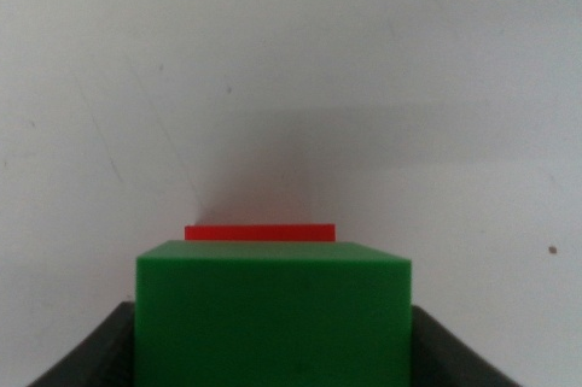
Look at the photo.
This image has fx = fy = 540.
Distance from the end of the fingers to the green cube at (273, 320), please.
23 mm
